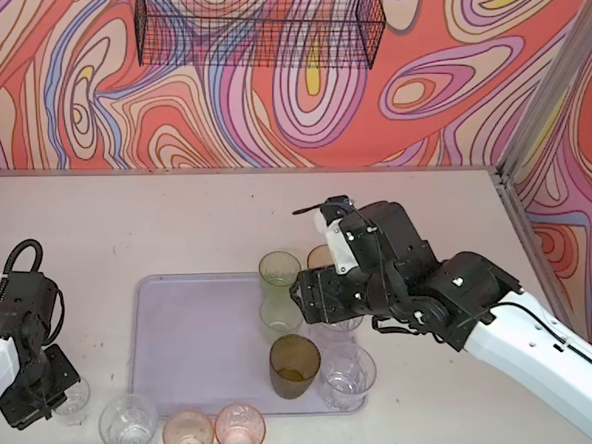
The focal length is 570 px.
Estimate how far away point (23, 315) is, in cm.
60.0
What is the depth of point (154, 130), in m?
1.193
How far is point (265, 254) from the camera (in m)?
0.990
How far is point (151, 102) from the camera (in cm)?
113.4
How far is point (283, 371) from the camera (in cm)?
92.6
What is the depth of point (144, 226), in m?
1.124
